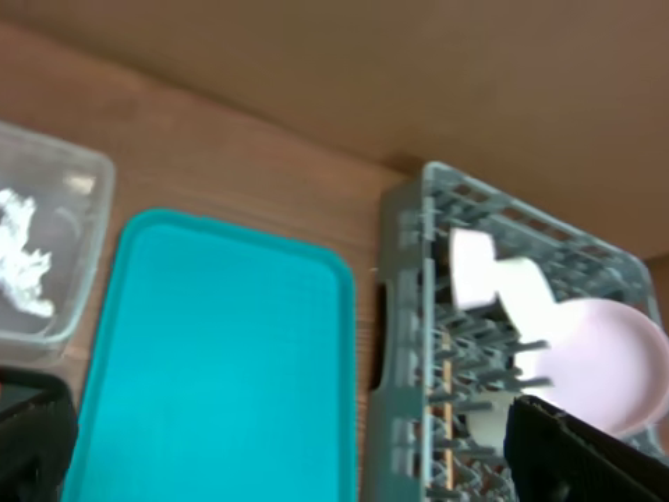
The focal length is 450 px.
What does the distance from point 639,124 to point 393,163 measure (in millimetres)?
339

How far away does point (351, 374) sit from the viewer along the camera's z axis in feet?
1.864

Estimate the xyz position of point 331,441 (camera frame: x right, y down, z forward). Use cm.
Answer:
(-0.5, 22.4, 53.4)

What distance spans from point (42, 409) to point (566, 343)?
717 mm

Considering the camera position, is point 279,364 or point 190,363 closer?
point 190,363

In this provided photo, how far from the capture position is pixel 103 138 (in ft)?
1.743

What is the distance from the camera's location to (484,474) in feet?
1.898

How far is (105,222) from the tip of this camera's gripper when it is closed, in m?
0.362

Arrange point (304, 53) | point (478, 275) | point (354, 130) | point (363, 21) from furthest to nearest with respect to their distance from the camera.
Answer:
point (354, 130) → point (478, 275) → point (304, 53) → point (363, 21)

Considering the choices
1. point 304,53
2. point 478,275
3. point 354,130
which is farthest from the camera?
point 354,130

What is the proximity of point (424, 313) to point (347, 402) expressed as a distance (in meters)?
0.143

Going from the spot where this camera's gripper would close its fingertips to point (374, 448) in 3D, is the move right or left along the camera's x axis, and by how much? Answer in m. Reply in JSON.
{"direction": "right", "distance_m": 0.056}

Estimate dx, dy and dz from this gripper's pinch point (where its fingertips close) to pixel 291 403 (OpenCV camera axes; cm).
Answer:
(-4.1, 14.5, 43.2)

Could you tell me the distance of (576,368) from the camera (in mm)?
660

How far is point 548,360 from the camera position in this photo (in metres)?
0.678

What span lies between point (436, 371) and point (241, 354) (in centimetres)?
28.2

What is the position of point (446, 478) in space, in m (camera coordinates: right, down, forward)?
(0.126, 0.260, 0.526)

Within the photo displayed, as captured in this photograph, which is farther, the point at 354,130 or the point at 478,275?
the point at 354,130

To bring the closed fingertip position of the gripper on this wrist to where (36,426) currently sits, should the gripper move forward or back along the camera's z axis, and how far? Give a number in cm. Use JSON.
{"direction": "back", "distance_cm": 1.8}

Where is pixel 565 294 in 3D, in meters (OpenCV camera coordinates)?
(0.414, 0.079, 0.855)

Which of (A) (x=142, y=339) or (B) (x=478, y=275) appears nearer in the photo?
(A) (x=142, y=339)

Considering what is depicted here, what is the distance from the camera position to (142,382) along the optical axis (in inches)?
17.82

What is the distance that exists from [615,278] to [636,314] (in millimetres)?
263

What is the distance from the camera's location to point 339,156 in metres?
0.722

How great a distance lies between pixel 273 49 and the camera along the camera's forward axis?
564mm

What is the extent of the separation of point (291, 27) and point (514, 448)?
21.39 inches

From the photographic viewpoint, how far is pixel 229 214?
58.2cm
